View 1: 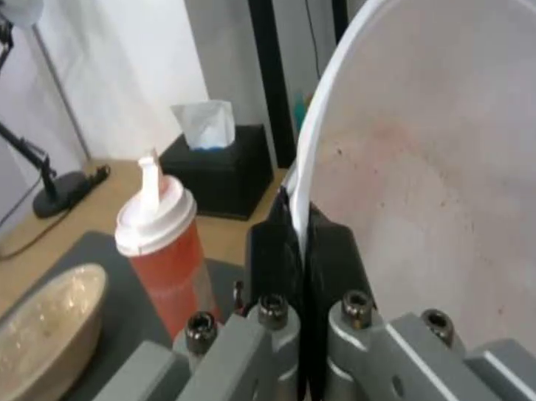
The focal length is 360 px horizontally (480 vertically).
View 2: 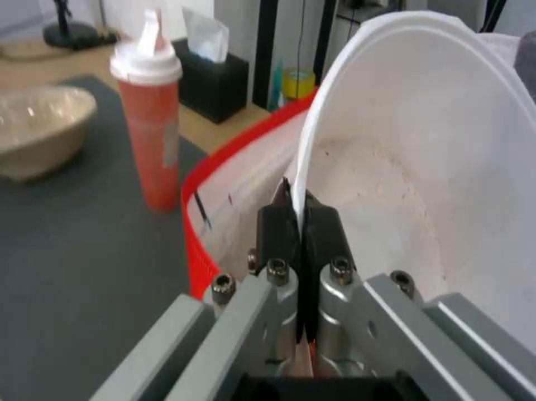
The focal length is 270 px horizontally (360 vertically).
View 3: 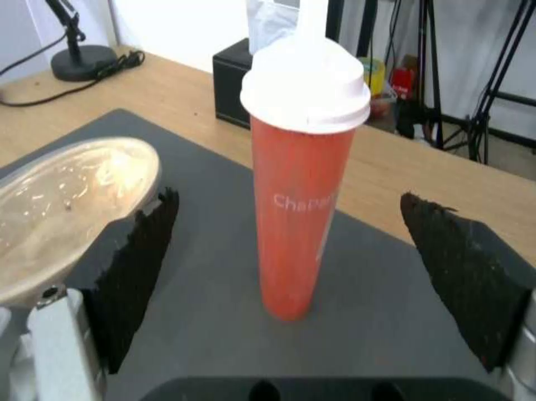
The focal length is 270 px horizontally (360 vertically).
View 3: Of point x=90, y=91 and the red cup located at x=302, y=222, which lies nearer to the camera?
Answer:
the red cup located at x=302, y=222
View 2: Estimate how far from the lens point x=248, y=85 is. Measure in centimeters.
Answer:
94.5 cm
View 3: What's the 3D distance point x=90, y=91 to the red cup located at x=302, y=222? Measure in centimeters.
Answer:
63.2 cm
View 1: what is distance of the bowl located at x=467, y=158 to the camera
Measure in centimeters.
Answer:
20.3 cm
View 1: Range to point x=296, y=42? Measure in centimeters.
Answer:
105.0 cm
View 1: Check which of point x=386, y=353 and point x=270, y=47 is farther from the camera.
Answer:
point x=270, y=47
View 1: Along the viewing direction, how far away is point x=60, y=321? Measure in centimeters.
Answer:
56.4 cm
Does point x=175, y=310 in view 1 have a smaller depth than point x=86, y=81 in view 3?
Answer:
yes
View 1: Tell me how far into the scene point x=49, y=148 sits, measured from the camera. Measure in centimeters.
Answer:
118.6 cm
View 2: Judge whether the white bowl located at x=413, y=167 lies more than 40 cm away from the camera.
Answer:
no
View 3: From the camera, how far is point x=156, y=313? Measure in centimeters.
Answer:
28.6 cm
